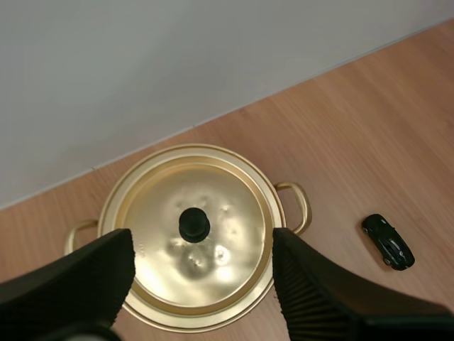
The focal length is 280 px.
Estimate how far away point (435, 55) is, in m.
0.468
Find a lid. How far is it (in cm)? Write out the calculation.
Position in the image: (216, 213)
Edge pixels: (163, 150), (227, 324)
Span in pixels = √((227 − 163)² + (324 − 150)²) = 185 px
True span ≈ 16.7 cm
Depth = focal length × true span / span in pixels = 280 × 16.7 / 185 = 25.3 cm
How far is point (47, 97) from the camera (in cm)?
21.8
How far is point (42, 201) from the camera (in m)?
0.323
